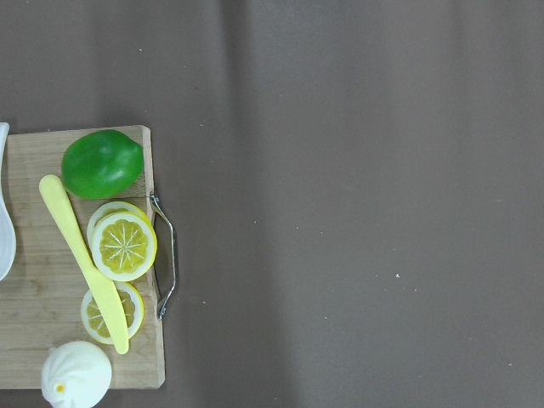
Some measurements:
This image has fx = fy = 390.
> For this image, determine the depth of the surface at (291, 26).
That's 35.4 centimetres.
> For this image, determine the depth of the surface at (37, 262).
That's 36.2 centimetres.
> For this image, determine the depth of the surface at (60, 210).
That's 34.9 centimetres.
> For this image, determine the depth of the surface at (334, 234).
That's 35.3 centimetres.
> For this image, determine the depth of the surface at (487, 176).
That's 34.0 centimetres.
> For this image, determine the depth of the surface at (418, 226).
That's 34.6 centimetres.
